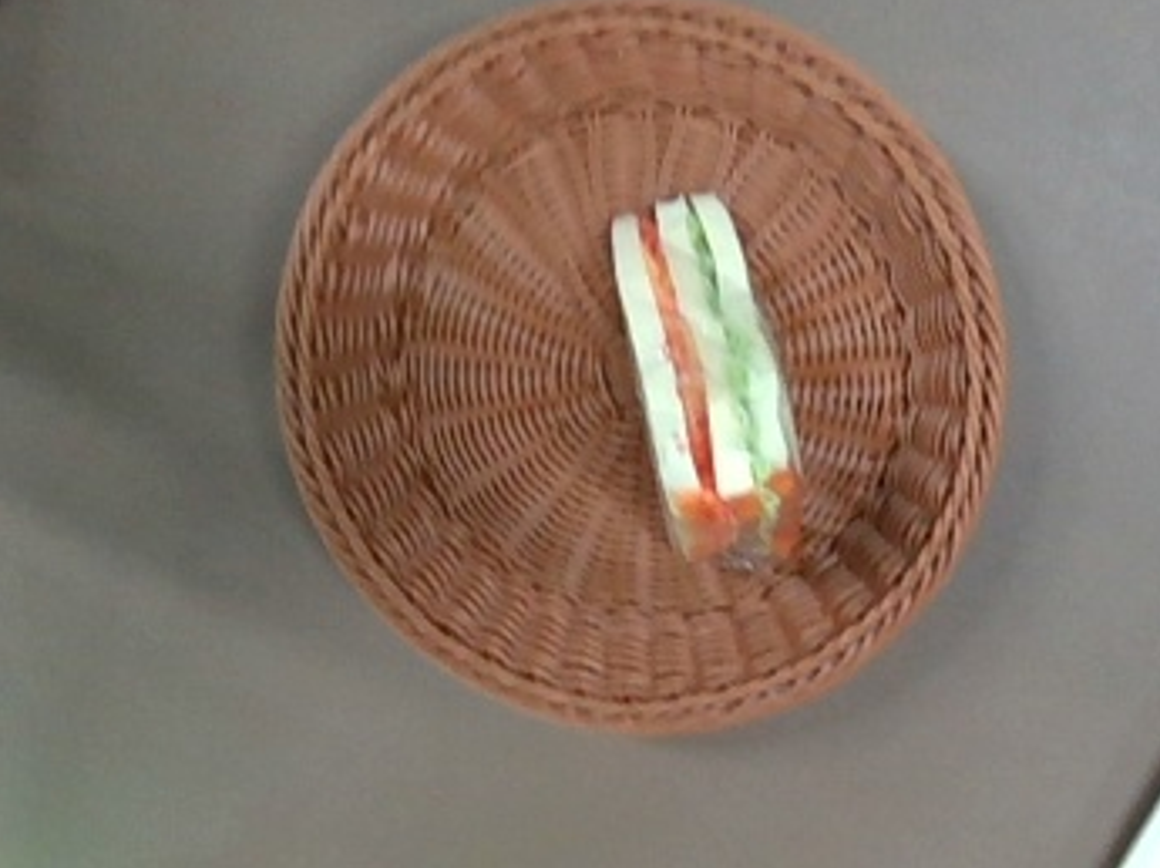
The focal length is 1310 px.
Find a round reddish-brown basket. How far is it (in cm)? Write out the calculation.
Pixel: (462, 412)
Opposite edges: (280, 365), (1003, 365)
Apparent size = 1003 - 280 = 723 px
True size ≈ 28.9 cm
Distance = focal length · true size / apparent size = 1310 · 28.9 / 723 = 52.4 cm
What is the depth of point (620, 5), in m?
0.49
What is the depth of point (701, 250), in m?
0.51
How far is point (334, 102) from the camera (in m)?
0.56
